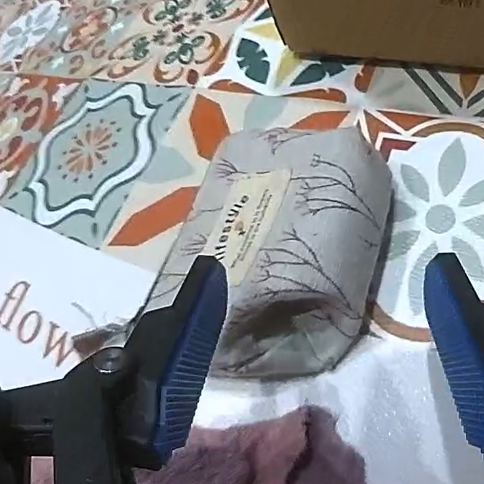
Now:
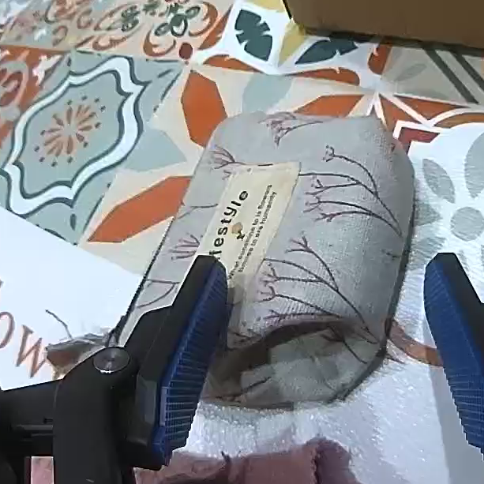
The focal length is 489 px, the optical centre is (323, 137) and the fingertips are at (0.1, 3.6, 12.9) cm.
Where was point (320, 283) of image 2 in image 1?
[306, 265]
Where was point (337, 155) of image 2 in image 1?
[322, 161]
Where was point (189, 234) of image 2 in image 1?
[198, 234]
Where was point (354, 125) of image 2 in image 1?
[338, 136]
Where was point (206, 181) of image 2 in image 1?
[212, 189]
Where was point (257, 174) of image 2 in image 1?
[256, 181]
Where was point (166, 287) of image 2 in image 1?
[175, 281]
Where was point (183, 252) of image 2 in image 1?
[192, 249]
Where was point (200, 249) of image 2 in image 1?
[206, 247]
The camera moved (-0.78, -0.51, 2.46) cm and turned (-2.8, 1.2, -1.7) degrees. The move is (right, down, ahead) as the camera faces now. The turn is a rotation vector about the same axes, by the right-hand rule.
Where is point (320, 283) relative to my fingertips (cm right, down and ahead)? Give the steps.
Match in image 1: (306, 265)
Lens distortion: small
With the camera's turn undone = (306, 265) rotated by (2.8, -1.2, 1.7) degrees = (293, 239)
Shift in y = 239 - 283 = -44 px
Pixels from centre = 239 - 137 = 102 px
Depth = (focal length * move down - pixels from centre * move ahead) / shift = (489 * (-0.51) - 102 * 2.46) / (-44) = (-249.39 - 250.92) / (-44) = -500.31 / (-44) = 11.4 cm
Right of the camera = (x - centre x) * depth / focal length = (320 - 323) * 11.4 / 489 = -0.1 cm
Down from the camera = (y - centre y) * depth / focal length = (283 - 137) * 11.4 / 489 = 3.4 cm
Offset = (right, down, depth) - fingertips = (-0.1, 3.4, 11.4) - (0.1, 3.6, 12.9) = (-0.2, -0.2, -1.5) cm
Between the fingers? yes
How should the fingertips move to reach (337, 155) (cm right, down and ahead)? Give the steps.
Match in image 1: (322, 161)
Lens distortion: small
With the camera's turn undone = (322, 161) rotated by (2.8, -1.2, 1.7) degrees = (311, 137)
Shift in x = 311 - 337 = -26 px
Pixels from centre = 311 - 323 = -12 px
Depth = (focal length * move right - pixels from centre * move ahead) / shift = (489 * (-0.78) - (-12) * 2.46) / (-26) = (-381.42 - (-29.52)) / (-26) = -351.9 / (-26) = 13.5 cm
Right of the camera = (x - centre x) * depth / focal length = (337 - 323) * 13.5 / 489 = 0.4 cm
Down from the camera = (y - centre y) * depth / focal length = (155 - 137) * 13.5 / 489 = 0.5 cm
Offset = (right, down, depth) - fingertips = (0.4, 0.5, 13.5) - (0.1, 3.6, 12.9) = (0.3, -3.1, 0.6) cm
Between the fingers? no
